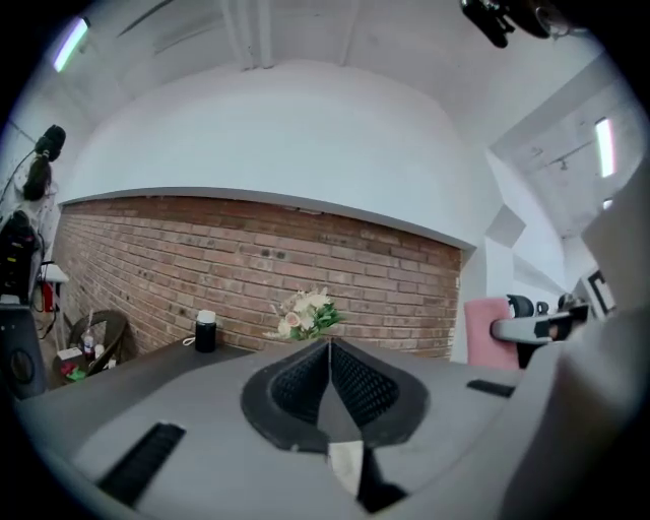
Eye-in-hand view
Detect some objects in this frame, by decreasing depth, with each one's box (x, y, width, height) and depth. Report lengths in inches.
- black jar with white lid: [195, 310, 21, 42], 18.4 in
- flower bouquet: [265, 287, 78, 53], 17.2 in

